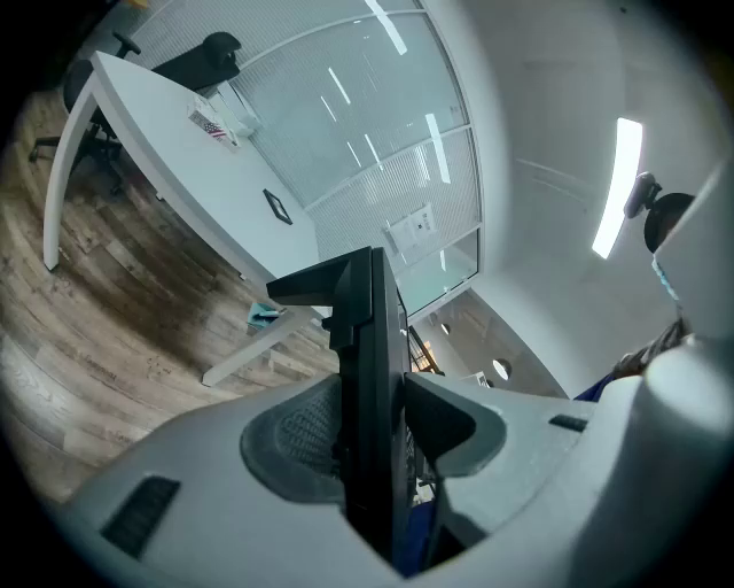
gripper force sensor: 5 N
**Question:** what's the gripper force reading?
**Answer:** The gripper force sensor reads 5 N.

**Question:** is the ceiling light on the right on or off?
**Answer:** on

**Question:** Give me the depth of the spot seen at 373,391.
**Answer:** About 0.095 metres.

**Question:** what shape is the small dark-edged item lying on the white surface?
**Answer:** rectangular

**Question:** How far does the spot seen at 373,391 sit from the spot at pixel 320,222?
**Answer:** About 1.402 metres.

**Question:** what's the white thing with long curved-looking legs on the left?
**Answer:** a desk

